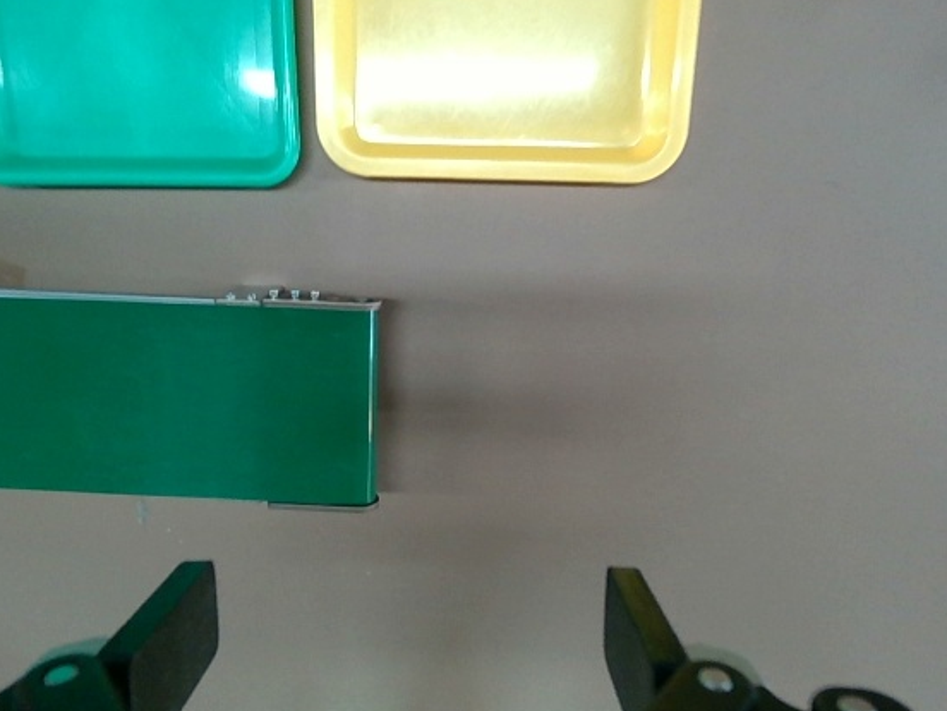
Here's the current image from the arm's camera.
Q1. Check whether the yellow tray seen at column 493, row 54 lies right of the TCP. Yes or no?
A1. Yes

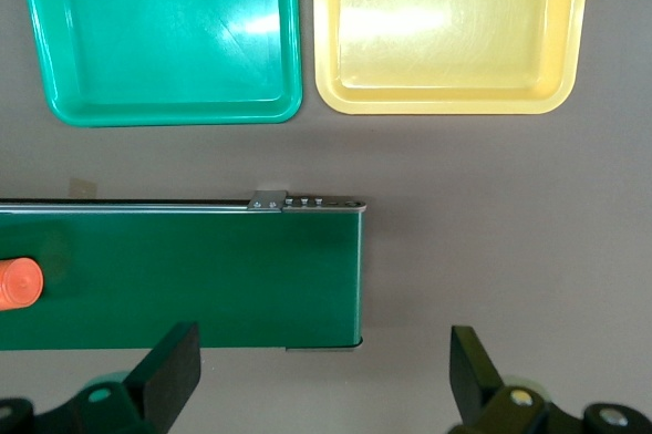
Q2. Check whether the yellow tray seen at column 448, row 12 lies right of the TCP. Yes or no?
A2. Yes

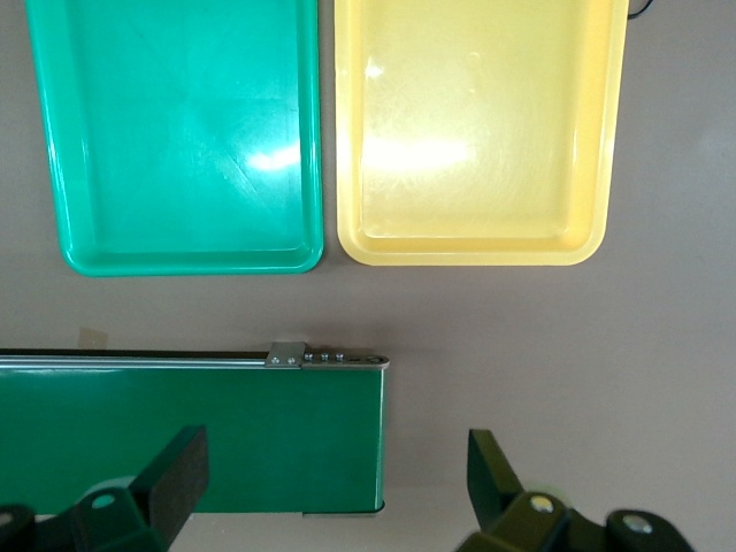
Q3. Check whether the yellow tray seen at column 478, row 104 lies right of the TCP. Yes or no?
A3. Yes

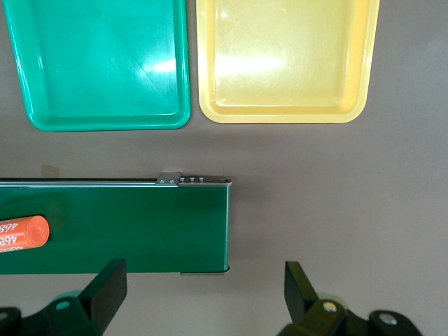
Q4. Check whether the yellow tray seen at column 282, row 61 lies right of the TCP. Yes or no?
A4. Yes

